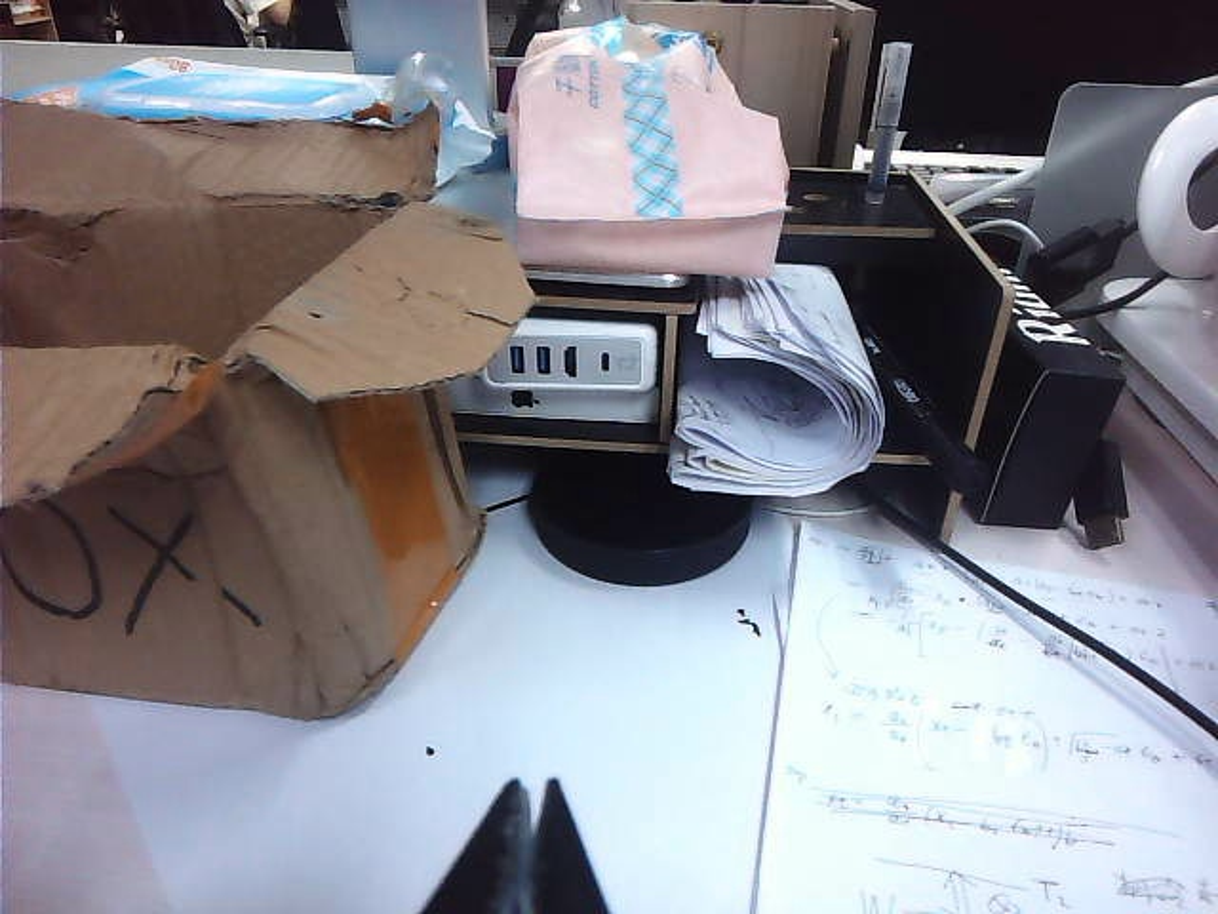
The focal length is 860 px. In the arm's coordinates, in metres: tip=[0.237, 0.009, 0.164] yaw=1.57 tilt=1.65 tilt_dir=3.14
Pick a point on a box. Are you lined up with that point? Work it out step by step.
Box: at (238, 524)
Spot straight below the gripper: below the image
Offset right in the image ≈ -0.102 m
Offset up in the image ≈ 0.142 m
Image right, in the arm's axes = (cos(yaw), sin(yaw)) = (cos(1.57), sin(1.57)) = (0.001, 1.000)
Image up, in the arm's axes = (-sin(yaw), cos(yaw)) = (-1.000, 0.001)
Move = offset right * image right + offset up * image up = -0.102 * (0.001, 1.000) + 0.142 * (-1.000, 0.001) = (-0.142, -0.102) m
Goal = tip + move = (0.237, 0.009) + (-0.142, -0.102) = (0.095, -0.093) m
Length of the move = sqrt((-0.142)^2 + (-0.102)^2) = 0.175 m
Lined up (within 0.02 m)? 0.175 >= 0.02, so no
